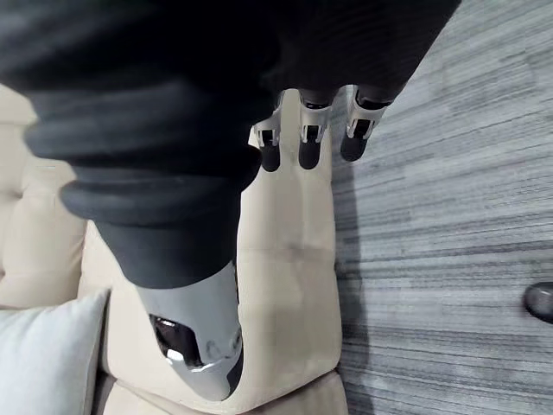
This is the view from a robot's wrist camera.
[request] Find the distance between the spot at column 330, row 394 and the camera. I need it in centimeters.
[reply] 54.3cm
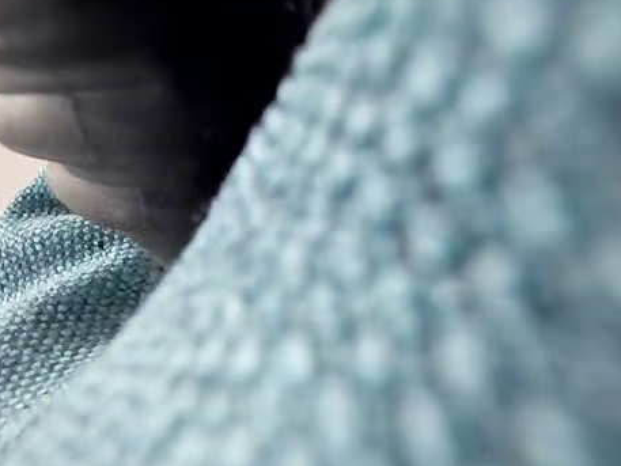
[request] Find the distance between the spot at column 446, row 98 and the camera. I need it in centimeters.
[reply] 3.4cm
